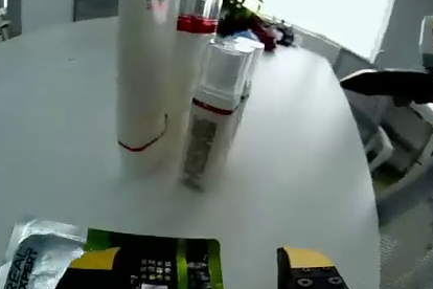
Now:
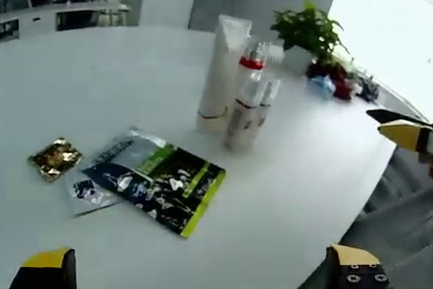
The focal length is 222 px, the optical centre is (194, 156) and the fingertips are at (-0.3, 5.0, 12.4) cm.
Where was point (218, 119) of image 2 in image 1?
[156, 143]
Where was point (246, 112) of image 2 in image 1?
[223, 121]
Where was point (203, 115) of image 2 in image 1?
[129, 146]
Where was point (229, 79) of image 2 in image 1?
[163, 65]
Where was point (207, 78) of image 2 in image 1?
[119, 82]
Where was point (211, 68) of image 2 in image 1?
[122, 65]
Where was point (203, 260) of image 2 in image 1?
out of view
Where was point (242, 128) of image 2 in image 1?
[219, 149]
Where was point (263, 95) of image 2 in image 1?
[244, 81]
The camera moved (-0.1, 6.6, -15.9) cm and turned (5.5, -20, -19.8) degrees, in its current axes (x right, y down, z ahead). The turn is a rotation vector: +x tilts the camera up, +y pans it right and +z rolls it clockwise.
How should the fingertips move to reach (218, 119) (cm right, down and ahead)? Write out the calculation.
Same point in image 1: (156, 143)
Lens distortion: small
With the camera's turn undone = (156, 143) rotated by (-5.5, 20, 19.8) degrees = (236, 165)
Shift in y = 165 - 119 = 46 px
Pixels from centre = 165 - 156 = 9 px
Depth = (focal length · move down - pixels from centre · move ahead) / shift = (222 · 6.6 - 9 · (-15.9)) / 46 = (1465.2 - (-143.1)) / 46 = 1608.3 / 46 = 35.0 cm
Right of the camera = (x - centre x) · depth / focal length = (218 - 194) · 35.0 / 222 = 3.8 cm
Down from the camera = (y - centre y) · depth / focal length = (119 - 156) · 35.0 / 222 = -5.8 cm
Offset = (right, down, depth) - fingertips = (3.8, -5.8, 35.0) - (-0.3, 5.0, 12.4) = (4.1, -10.8, 22.6) cm
Between the fingers? no
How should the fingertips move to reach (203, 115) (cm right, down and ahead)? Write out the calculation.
Same point in image 1: (129, 146)
Lens distortion: small
With the camera's turn undone = (129, 146) rotated by (-5.5, 20, 19.8) degrees = (210, 160)
Shift in y = 160 - 115 = 45 px
Pixels from centre = 160 - 156 = 4 px
Depth = (focal length · move down - pixels from centre · move ahead) / shift = (222 · 6.6 - 4 · (-15.9)) / 45 = (1465.2 - (-63.6)) / 45 = 1528.8 / 45 = 34.0 cm
Right of the camera = (x - centre x) · depth / focal length = (203 - 194) · 34.0 / 222 = 1.4 cm
Down from the camera = (y - centre y) · depth / focal length = (115 - 156) · 34.0 / 222 = -6.3 cm
Offset = (right, down, depth) - fingertips = (1.4, -6.3, 34.0) - (-0.3, 5.0, 12.4) = (1.7, -11.3, 21.6) cm
Between the fingers? no
